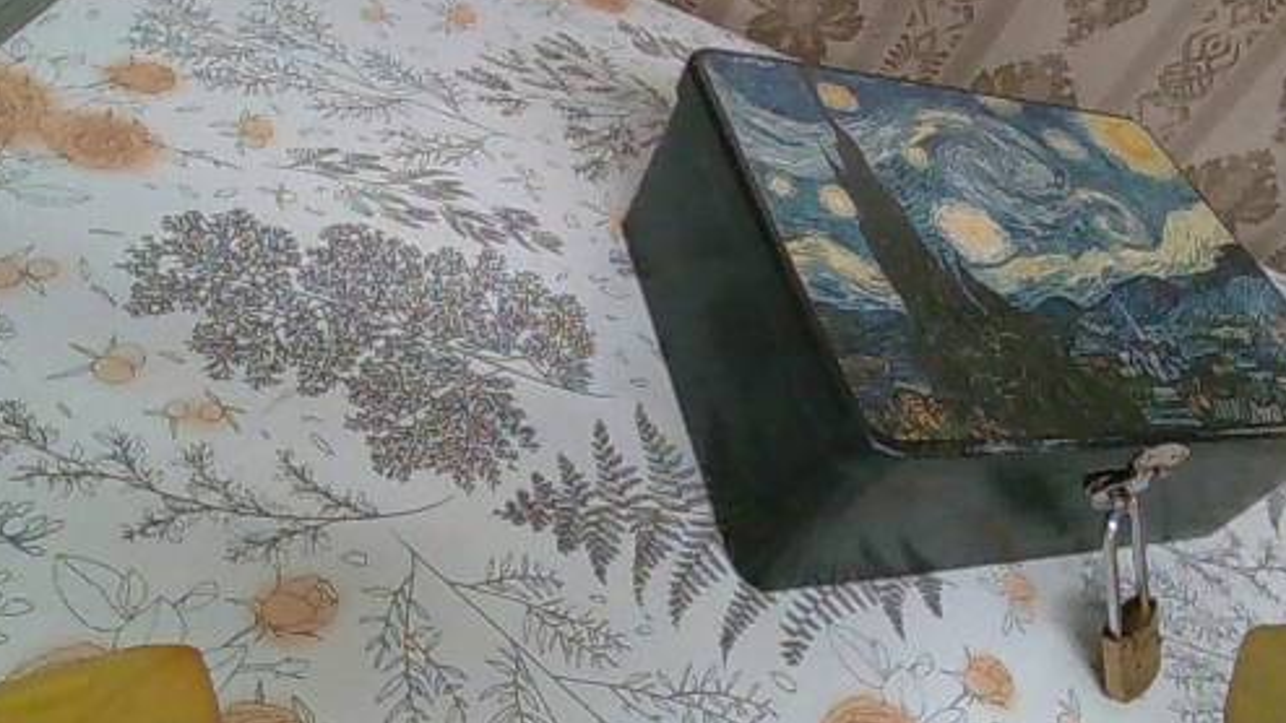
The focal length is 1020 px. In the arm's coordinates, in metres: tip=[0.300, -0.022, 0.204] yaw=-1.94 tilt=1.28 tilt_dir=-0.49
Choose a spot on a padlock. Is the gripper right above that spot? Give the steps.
Padlock: at (1131, 638)
Going straight down, the gripper lands: below the image
Gap right in the image ≈ 0.219 m
Gap up in the image ≈ 0.130 m
Image right, in the arm's axes = (cos(yaw), sin(yaw)) = (cos(-1.94), sin(-1.94)) = (-0.361, -0.933)
Image up, in the arm's axes = (-sin(yaw), cos(yaw)) = (0.933, -0.361)
Move = gap right · image right + gap up · image up = 0.219 · (-0.361, -0.933) + 0.130 · (0.933, -0.361) = (0.042, -0.251) m
Goal = tip + move = (0.300, -0.022) + (0.042, -0.251) = (0.342, -0.273) m
Length of the move = √(0.042² + (-0.251)²) = 0.254 m
Lined up (within 0.02 m)? 0.254 ≥ 0.02, so no
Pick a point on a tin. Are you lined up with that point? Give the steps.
Tin: at (980, 289)
Going straight down, the gripper lands: below the image
Gap right in the image ≈ 0.135 m
Gap up in the image ≈ 0.206 m
Image right, in the arm's axes = (cos(yaw), sin(yaw)) = (cos(-1.94), sin(-1.94)) = (-0.361, -0.933)
Image up, in the arm's axes = (-sin(yaw), cos(yaw)) = (0.933, -0.361)
Move = gap right · image right + gap up · image up = 0.135 · (-0.361, -0.933) + 0.206 · (0.933, -0.361) = (0.143, -0.200) m
Goal = tip + move = (0.300, -0.022) + (0.143, -0.200) = (0.443, -0.222) m
Length of the move = √(0.143² + (-0.200)²) = 0.246 m
Lined up (within 0.02 m)? 0.246 ≥ 0.02, so no
